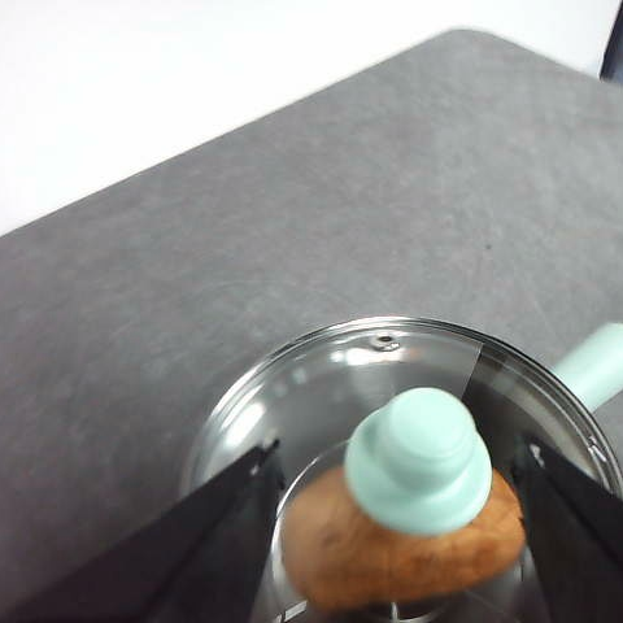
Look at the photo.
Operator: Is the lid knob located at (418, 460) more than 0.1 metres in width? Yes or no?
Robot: No
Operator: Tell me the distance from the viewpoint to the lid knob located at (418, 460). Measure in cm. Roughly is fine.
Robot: 18 centimetres from the camera.
